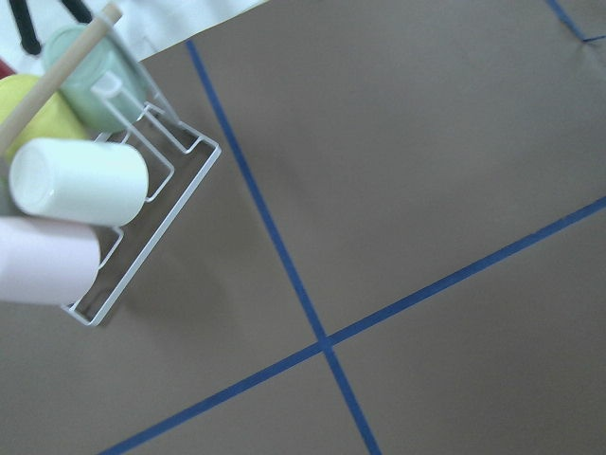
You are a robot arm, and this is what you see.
Determine whether the surface at [483, 428] is positioned at a distance of less than 30 inches from the camera. Answer yes or no.

yes

The surface at [369, 115] is how far from the camera? Answer in a sentence.

The estimated depth of the surface at [369, 115] from the camera is 19.0 inches.

For this image, determine the depth of the surface at [254, 121]. Answer in a sentence.

The distance between the lens and the surface at [254, 121] is 19.4 inches.

The surface at [363, 224] is how far from the camera? Answer in a sentence.

Relative to the camera, the surface at [363, 224] sits at a depth of 17.7 inches.

Find the depth of the surface at [414, 390]. Answer in a sentence.

By my estimate, the surface at [414, 390] is 15.9 inches from the camera.

What distance is the surface at [232, 430] from the camera at? Answer in a sentence.

The surface at [232, 430] has a depth from the camera of 16.1 inches.

Give an estimate of the distance between the surface at [232, 430] and the surface at [7, 342]. Answer in a sentence.

As the crow flies, the surface at [232, 430] to the surface at [7, 342] is 10.0 inches.

